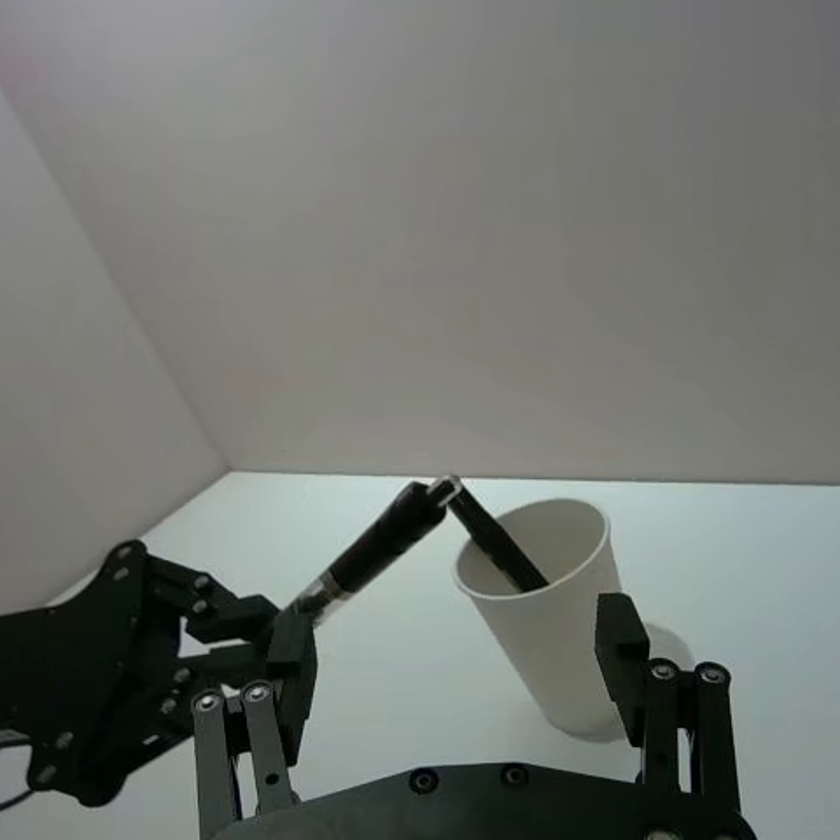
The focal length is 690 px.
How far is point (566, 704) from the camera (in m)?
0.382
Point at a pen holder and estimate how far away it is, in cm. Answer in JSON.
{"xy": [541, 629], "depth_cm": 34.8}
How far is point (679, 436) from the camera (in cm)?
55.9
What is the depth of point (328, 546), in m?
0.707
